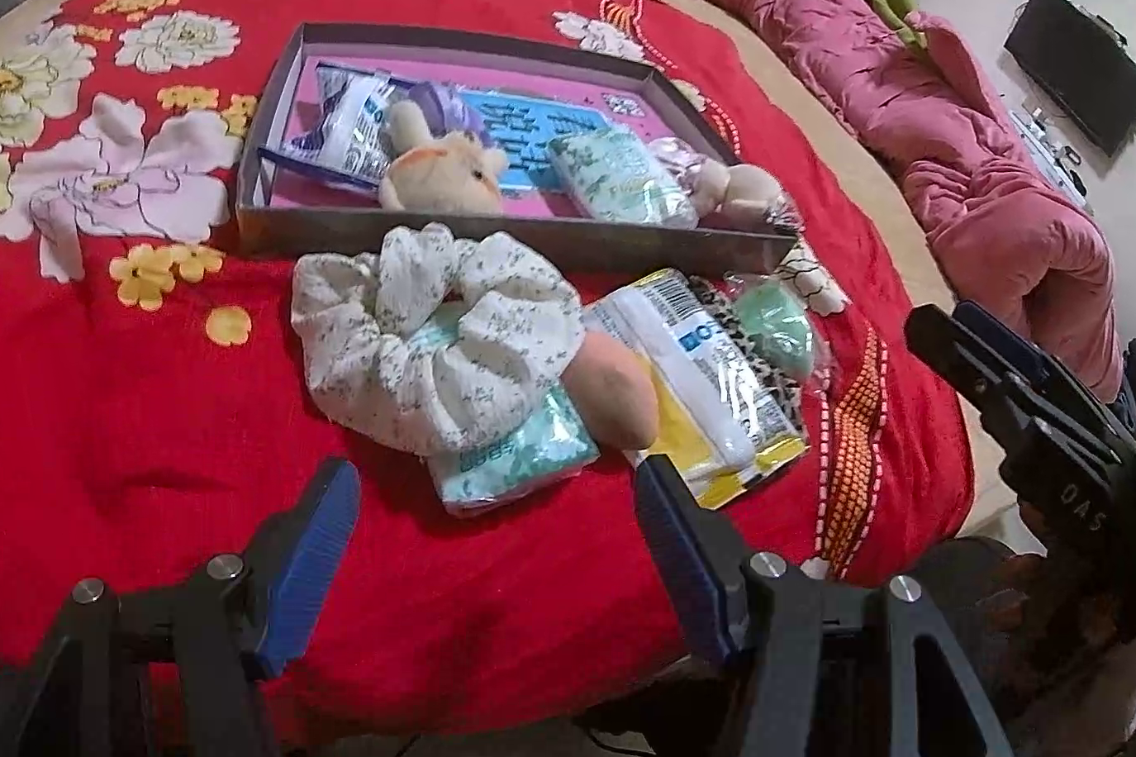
The vertical direction in the picture that takes the plush toy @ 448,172 to the white scrunchie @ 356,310 is down.
Horizontal centring requires the box @ 292,216 to move toward the right.
The direction the white scrunchie must move sideways to be horizontally centred in the image is right.
